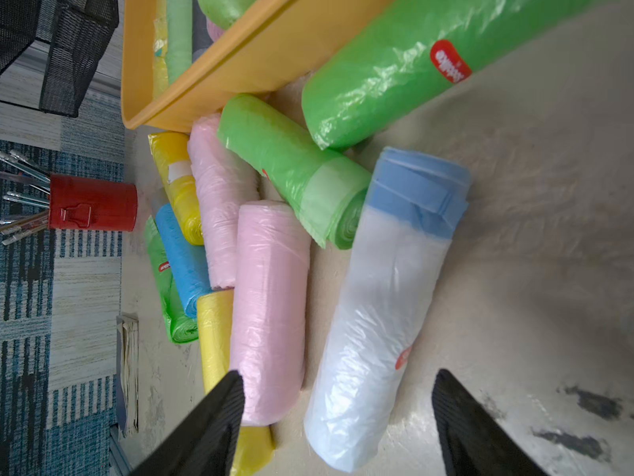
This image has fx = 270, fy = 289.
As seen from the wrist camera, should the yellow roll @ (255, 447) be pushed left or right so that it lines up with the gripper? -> right
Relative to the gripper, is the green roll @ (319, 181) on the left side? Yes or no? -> Yes
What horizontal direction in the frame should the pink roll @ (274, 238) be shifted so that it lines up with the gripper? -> right
